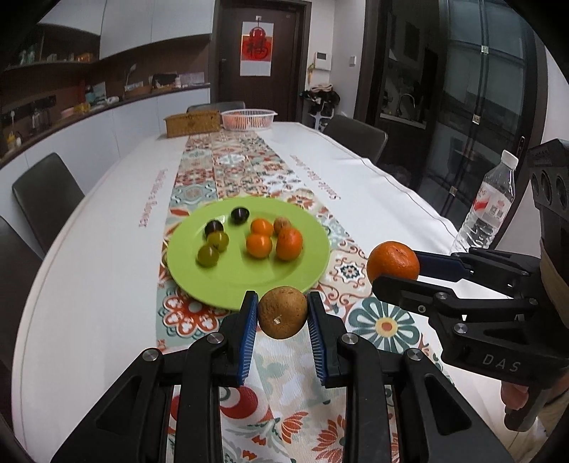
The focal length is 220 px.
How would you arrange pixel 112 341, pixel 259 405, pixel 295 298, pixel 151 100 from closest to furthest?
pixel 295 298 → pixel 259 405 → pixel 112 341 → pixel 151 100

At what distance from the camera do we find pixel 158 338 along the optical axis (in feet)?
0.623

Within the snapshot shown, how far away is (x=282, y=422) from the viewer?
0.464ft

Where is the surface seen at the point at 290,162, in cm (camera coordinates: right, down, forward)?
(2.2, -22.2, 58.2)

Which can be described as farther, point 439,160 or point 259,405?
point 439,160

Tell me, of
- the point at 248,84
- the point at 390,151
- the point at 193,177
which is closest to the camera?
the point at 193,177

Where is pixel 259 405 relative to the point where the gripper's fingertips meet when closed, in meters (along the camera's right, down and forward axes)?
(-0.020, 0.109, 0.022)

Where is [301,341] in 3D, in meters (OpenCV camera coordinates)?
(0.020, 0.101, 0.205)

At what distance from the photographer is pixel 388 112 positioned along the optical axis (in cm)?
203.2

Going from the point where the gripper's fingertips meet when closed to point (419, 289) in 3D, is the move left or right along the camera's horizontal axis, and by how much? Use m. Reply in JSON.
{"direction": "right", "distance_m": 0.080}

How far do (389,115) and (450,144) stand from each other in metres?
1.048

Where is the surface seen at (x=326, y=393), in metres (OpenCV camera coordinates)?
(0.041, 0.139, 0.164)

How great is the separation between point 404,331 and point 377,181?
1.432 ft

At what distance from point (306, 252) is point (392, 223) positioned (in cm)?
20.9

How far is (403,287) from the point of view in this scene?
0.115 meters

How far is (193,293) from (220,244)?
8.1 centimetres

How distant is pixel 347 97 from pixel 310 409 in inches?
88.71

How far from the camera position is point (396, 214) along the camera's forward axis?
0.415 metres

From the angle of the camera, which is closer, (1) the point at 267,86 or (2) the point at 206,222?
(2) the point at 206,222

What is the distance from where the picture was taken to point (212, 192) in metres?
0.428

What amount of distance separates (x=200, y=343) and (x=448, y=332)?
4.14 inches

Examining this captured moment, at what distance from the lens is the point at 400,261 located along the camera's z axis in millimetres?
131

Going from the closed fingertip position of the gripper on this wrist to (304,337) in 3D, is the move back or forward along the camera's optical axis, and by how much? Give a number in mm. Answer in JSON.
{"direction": "forward", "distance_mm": 78}

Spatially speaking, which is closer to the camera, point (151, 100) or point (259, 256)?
point (259, 256)

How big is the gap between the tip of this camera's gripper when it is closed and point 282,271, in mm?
140

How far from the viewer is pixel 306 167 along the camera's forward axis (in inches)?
22.01

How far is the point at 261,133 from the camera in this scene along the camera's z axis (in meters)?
0.849
